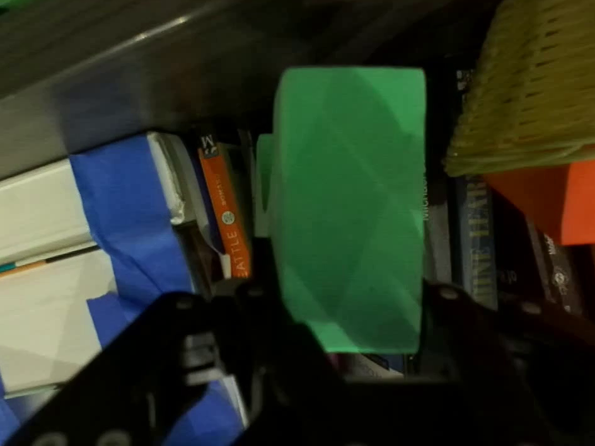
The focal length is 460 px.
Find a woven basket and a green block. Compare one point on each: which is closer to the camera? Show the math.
Woven basket: at (553, 87), depth ≈ 14.3 cm
Green block: at (352, 182), depth ≈ 11.7 cm
Depths: 11.7 < 14.3
Closer: green block
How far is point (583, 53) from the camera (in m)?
0.137
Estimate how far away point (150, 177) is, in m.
0.239
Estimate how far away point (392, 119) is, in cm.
11.5
